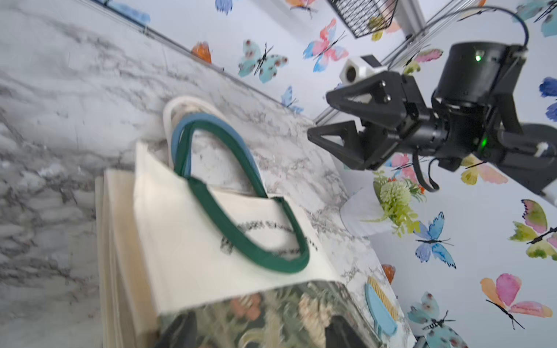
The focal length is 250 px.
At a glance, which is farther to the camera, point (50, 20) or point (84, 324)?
point (50, 20)

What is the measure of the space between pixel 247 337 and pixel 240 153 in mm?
294

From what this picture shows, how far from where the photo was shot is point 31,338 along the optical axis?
173 millimetres

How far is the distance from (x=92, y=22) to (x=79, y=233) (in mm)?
338

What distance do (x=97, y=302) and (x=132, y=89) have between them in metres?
0.291

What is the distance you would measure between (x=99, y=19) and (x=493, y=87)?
1.828 ft

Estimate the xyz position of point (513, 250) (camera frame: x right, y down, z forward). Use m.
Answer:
(0.556, 0.172, 0.630)

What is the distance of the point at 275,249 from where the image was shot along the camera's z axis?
27.4 centimetres

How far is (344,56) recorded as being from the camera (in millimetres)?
759

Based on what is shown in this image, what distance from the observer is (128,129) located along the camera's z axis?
0.332 metres

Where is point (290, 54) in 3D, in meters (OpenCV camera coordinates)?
(0.029, -0.302, 0.687)

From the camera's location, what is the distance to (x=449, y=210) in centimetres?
71.1

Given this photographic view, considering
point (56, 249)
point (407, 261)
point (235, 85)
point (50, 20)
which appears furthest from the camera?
point (407, 261)

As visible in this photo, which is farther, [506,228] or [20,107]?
[506,228]

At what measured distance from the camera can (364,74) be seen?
0.276 metres

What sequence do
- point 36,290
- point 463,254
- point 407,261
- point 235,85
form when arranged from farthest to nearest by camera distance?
1. point 407,261
2. point 463,254
3. point 235,85
4. point 36,290

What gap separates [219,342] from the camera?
17.1 cm

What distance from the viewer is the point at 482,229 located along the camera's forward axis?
2.184 feet

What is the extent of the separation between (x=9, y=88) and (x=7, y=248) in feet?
0.561

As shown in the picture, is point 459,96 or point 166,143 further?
point 166,143

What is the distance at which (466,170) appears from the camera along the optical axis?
699mm

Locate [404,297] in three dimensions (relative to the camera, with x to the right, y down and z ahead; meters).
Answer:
(0.370, 0.346, 0.754)

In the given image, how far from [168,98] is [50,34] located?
16.6cm
